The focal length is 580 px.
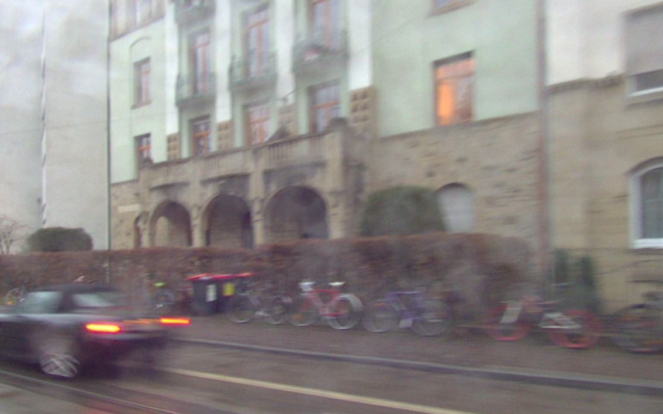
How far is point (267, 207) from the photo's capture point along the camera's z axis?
19.1 m

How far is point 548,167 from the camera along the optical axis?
16.1 m

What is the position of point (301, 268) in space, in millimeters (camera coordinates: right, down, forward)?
(-677, 1342, 13066)

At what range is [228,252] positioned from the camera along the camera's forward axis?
18.1 metres

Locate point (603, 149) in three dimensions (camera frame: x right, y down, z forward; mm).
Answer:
(6700, -1364, 15576)

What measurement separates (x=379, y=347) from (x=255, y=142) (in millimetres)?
14956

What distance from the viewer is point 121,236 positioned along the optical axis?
2683 cm

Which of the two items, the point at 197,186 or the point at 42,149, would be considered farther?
the point at 42,149

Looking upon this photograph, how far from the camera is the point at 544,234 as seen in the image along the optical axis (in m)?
15.9

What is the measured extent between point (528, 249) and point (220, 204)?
12162 millimetres

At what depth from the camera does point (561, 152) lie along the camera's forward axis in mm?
15851

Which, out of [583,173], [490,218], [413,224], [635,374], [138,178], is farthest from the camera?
[138,178]

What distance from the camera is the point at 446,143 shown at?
1783 centimetres

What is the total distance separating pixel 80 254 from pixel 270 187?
675cm

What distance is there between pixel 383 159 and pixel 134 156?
13.4 meters

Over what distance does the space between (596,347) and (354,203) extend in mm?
10072

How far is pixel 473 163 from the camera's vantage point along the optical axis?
17337mm

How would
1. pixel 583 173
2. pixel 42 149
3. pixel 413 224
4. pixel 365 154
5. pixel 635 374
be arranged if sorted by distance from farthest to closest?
pixel 42 149
pixel 365 154
pixel 583 173
pixel 413 224
pixel 635 374

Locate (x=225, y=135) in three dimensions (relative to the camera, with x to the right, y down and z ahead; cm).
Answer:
(-409, -267, 2240)

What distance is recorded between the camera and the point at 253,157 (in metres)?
19.4

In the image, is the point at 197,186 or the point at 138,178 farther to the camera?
the point at 138,178

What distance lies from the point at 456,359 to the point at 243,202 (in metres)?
12.4

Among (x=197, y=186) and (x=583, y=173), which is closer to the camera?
(x=583, y=173)
